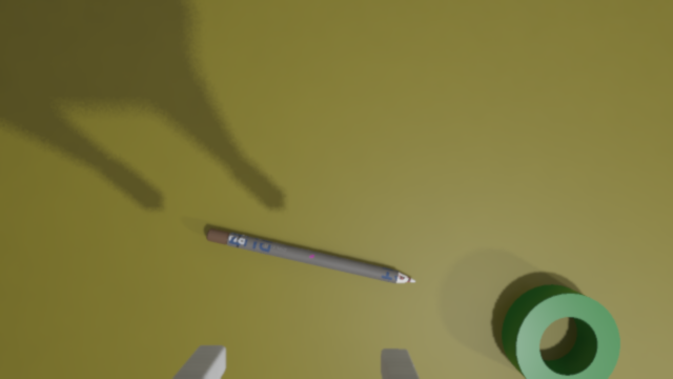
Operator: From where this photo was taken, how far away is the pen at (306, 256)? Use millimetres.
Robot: 238
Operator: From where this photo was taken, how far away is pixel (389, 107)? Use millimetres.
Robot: 243
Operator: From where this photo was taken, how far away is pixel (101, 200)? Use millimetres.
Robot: 239
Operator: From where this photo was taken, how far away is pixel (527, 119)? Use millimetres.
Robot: 247
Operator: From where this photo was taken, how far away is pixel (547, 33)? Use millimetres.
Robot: 245
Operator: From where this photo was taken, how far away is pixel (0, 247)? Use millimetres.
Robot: 238
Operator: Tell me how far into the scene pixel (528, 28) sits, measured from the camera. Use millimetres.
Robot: 245
